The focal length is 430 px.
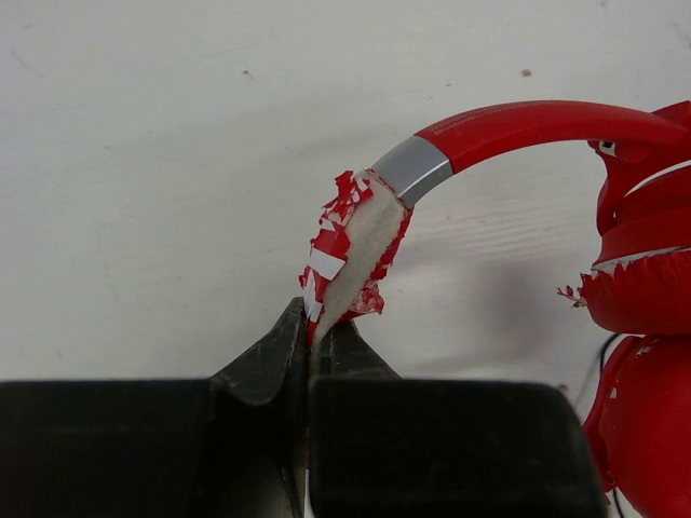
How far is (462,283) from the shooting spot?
0.962 feet

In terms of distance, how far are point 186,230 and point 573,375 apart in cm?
29.2

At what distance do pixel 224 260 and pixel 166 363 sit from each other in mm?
87

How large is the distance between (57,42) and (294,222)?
249 millimetres

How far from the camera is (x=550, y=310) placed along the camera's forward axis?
285mm

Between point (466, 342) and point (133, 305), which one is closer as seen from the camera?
point (466, 342)

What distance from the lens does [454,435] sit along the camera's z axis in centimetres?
3.2

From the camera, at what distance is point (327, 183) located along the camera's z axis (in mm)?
309

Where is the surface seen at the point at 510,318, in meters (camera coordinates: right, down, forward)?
(0.118, 0.038, 0.288)

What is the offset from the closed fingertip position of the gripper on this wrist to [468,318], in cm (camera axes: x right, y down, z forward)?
(9.5, 2.2, 14.2)

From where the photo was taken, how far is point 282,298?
0.306 metres

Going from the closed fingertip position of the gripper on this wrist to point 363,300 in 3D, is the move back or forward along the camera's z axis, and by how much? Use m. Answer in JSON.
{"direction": "back", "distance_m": 0.041}

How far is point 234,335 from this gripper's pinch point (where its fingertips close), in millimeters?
177

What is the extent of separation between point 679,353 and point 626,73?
0.245m

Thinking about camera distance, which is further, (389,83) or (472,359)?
(389,83)

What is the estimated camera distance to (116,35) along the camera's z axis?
1.103 ft

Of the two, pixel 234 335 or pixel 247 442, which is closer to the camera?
pixel 247 442

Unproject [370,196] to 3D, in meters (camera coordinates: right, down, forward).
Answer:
(0.008, -0.015, 0.099)

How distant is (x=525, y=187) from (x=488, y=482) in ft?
0.977

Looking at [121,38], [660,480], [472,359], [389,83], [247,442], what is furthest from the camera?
[121,38]

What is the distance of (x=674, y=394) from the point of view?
0.436ft

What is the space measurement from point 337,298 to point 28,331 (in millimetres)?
330

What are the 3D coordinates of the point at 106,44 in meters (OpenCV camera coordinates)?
(-0.186, -0.175, 0.337)

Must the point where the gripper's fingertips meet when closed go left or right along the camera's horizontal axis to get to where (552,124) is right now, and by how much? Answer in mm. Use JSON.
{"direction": "right", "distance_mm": 56}

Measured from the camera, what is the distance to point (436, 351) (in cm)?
29.2

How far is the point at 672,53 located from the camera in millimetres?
289

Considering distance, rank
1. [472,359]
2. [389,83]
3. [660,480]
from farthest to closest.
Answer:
[389,83]
[472,359]
[660,480]
